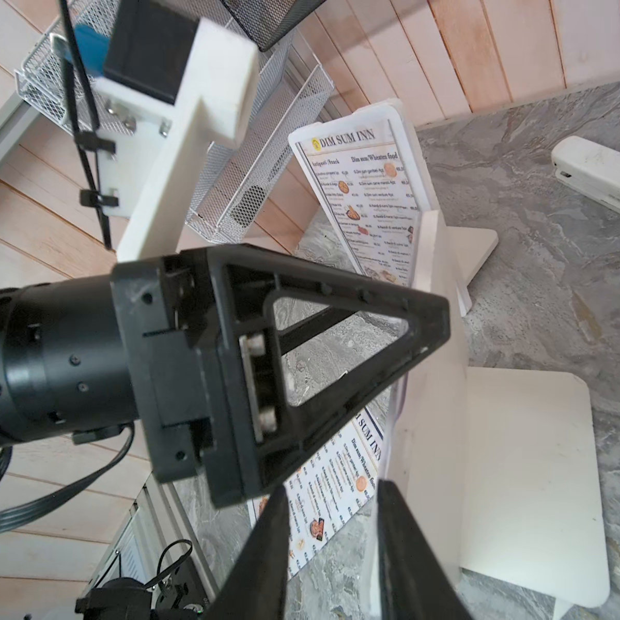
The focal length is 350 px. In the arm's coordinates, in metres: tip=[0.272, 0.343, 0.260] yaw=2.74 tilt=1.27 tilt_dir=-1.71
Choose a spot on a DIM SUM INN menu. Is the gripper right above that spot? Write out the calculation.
DIM SUM INN menu: at (334, 483)
Spot straight below the gripper: (564, 579)
Gap right in the picture ≈ -0.203 m
Gap up in the picture ≈ 0.090 m
Picture right, in the arm's axes = (cos(yaw), sin(yaw)) = (cos(2.74), sin(2.74)) = (-0.920, 0.391)
Picture up, in the arm's axes = (-sin(yaw), cos(yaw)) = (-0.391, -0.920)
Move = gap right × picture right + gap up × picture up = -0.203 × (-0.920, 0.391) + 0.090 × (-0.391, -0.920) = (0.152, -0.162) m
Target = tip + move = (0.272, 0.343) + (0.152, -0.162) = (0.424, 0.181) m
Length of the move = √(0.152² + (-0.162)²) = 0.222 m
Lined up (within 0.02 m)? 0.222 ≥ 0.02, so no
